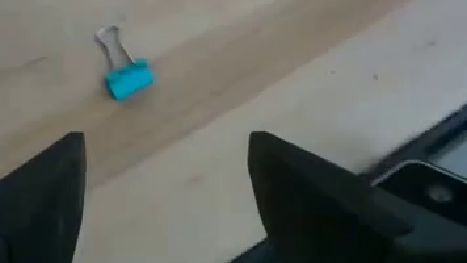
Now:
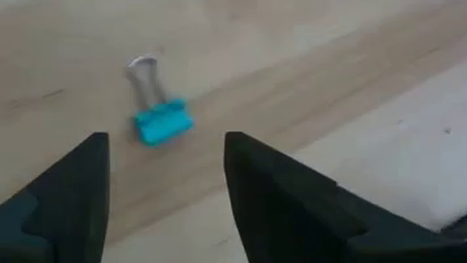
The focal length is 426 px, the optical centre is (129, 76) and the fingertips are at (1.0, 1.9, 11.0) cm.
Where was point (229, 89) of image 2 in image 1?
[183, 49]
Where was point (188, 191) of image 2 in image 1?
[156, 139]
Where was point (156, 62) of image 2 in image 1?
[119, 29]
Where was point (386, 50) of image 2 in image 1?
[315, 10]
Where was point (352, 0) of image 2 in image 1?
out of view
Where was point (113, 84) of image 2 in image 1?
[84, 50]
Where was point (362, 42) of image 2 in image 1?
[294, 5]
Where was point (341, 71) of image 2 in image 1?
[278, 30]
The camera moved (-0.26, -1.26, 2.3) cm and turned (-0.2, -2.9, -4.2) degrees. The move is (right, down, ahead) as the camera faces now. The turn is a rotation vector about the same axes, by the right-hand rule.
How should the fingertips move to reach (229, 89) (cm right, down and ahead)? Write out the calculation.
In image 1: (183, 49)
Lens distortion: small
Without the rotation = (183, 49) rotated by (0.2, 2.9, 4.2) degrees = (207, 52)
Parallax in y = 52 − 89 = -37 px
Pixels from centre = 52 − 76 = -24 px
Depth = (focal length × move down − pixels from centre × move ahead) ÷ parallax = (426 × (-1.26) − (-24) × 2.3) ÷ (-37) = (-536.76 − (-55.2)) ÷ (-37) = -481.56 ÷ (-37) = 13.0 cm
Right of the camera = (x − centre x) × depth ÷ focal length = (229 − 129) × 13.0 ÷ 426 = 3.1 cm
Down from the camera = (y − centre y) × depth ÷ focal length = (89 − 76) × 13.0 ÷ 426 = 0.4 cm
From the fingertips = (right, down, depth) − fingertips = (3.1, 0.4, 13.0) − (1.0, 1.9, 11.0) = (2.1, -1.5, 2.0) cm
Is that point where the fingertips would close? no
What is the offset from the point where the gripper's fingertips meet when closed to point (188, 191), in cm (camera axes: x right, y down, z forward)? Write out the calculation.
In image 1: (156, 139)
Lens distortion: small
Without the rotation = (156, 139) rotated by (0.2, 2.9, 4.2) degrees = (173, 140)
Parallax in y = 140 − 191 = -51 px
Pixels from centre = 140 − 76 = 64 px
Depth = (focal length × move down − pixels from centre × move ahead) ÷ parallax = (426 × (-1.26) − 64 × 2.3) ÷ (-51) = (-536.76 − 147.2) ÷ (-51) = -683.96 ÷ (-51) = 13.4 cm
Right of the camera = (x − centre x) × depth ÷ focal length = (188 − 129) × 13.4 ÷ 426 = 1.9 cm
Down from the camera = (y − centre y) × depth ÷ focal length = (191 − 76) × 13.4 ÷ 426 = 3.6 cm
From the fingertips = (right, down, depth) − fingertips = (1.9, 3.6, 13.4) − (1.0, 1.9, 11.0) = (0.9, 1.7, 2.4) cm
Is that point where the fingertips would close? no
